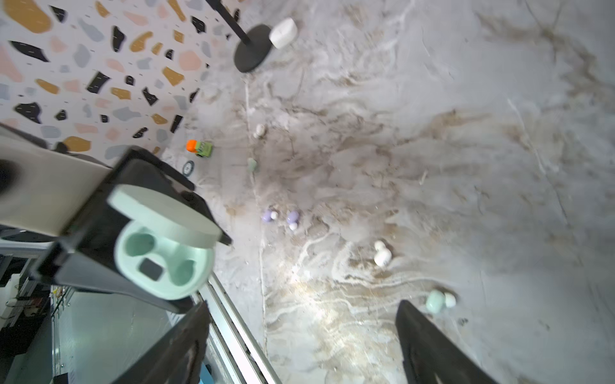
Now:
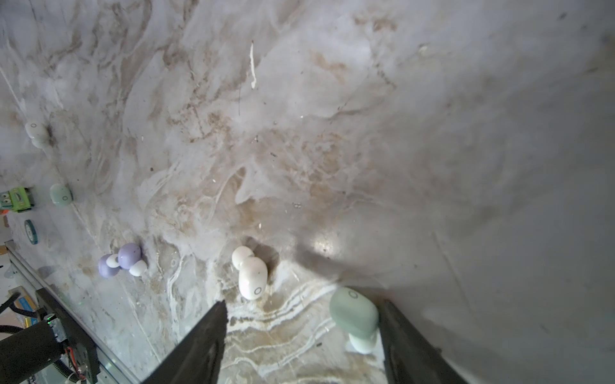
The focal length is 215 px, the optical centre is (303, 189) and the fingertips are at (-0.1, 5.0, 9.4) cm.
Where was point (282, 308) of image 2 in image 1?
[386, 279]
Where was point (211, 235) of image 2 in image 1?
[359, 229]
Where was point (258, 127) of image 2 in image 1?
[415, 198]
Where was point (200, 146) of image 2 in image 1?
[376, 190]
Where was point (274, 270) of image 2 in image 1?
[392, 260]
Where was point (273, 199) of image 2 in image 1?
[408, 229]
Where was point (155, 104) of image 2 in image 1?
[359, 162]
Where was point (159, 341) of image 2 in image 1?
[272, 273]
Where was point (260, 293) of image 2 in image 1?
[380, 267]
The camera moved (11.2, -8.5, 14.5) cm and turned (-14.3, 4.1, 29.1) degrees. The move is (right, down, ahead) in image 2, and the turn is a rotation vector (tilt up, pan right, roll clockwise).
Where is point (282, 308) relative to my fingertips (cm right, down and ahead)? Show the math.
In image 1: (386, 279)
Lens distortion: small
With the camera's turn undone = (386, 279) rotated by (14.3, -4.1, -29.1) degrees = (384, 178)
Parallax in y = 178 - 308 = -130 px
Pixels from centre = 178 - 189 = -11 px
Depth = (focal length · move down - pixels from centre · move ahead) / parallax = (215 · (-8.5) - (-11) · 14.5) / (-130) = (-1827.5 - (-159.5)) / (-130) = -1668 / (-130) = 12.8 cm
Right of the camera ≈ -1.3 cm
Down from the camera ≈ 6.6 cm
From the fingertips = (right, down, depth) - fingertips = (-1.3, 6.6, 12.8) - (-0.1, 5.0, 9.4) = (-1.2, 1.6, 3.4) cm
If I closed now, would that point be between the fingertips? no
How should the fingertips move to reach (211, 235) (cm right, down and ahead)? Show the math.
In image 1: (359, 229)
Lens distortion: small
With the camera's turn undone = (359, 229) rotated by (14.3, -4.1, -29.1) degrees = (342, 149)
Parallax in x = 342 - 211 = 131 px
Pixels from centre = 342 - 303 = 39 px
Depth = (focal length · move right - pixels from centre · move ahead) / parallax = (215 · 11.2 - 39 · 14.5) / 131 = (2408 - 565.5) / 131 = 1842.5 / 131 = 14.1 cm
Right of the camera ≈ -6.0 cm
Down from the camera ≈ 2.8 cm
From the fingertips = (right, down, depth) - fingertips = (-6.0, 2.8, 14.1) - (-0.1, 5.0, 9.4) = (-5.9, -2.2, 4.7) cm
If I closed now, would that point be between the fingertips? no
